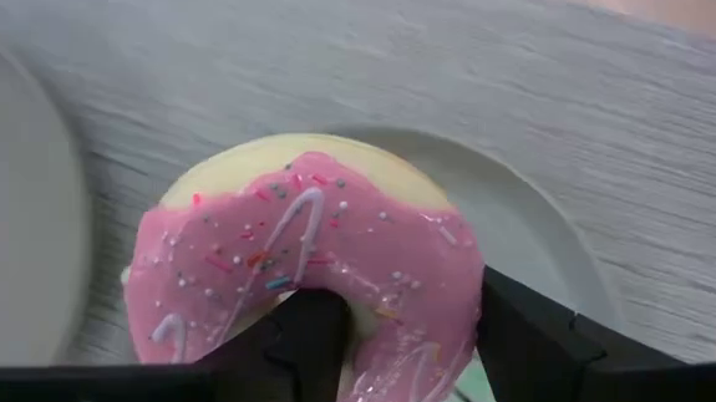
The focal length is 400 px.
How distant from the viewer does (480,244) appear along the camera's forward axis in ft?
0.56

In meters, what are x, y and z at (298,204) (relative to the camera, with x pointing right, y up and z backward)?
(-0.012, -0.001, -0.081)

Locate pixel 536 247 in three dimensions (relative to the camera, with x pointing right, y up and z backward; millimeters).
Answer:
(75, -19, -168)

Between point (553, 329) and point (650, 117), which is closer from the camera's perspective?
point (553, 329)

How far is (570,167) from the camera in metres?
0.17

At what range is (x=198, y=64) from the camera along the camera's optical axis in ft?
0.62

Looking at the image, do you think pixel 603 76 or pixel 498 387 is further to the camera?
pixel 603 76

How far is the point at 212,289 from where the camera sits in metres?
0.08

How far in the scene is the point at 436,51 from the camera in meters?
0.18

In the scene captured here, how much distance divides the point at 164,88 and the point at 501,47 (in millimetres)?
154

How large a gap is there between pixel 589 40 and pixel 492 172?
0.07m

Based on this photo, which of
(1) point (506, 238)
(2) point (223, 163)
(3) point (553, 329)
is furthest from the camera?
(1) point (506, 238)

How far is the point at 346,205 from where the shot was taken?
81 mm

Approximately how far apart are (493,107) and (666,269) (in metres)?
0.10

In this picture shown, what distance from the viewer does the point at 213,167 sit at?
88 millimetres

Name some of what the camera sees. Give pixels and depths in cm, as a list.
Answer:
- pink donut [311,263]: 8.3 cm

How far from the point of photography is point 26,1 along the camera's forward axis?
197 mm

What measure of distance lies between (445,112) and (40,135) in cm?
18.4
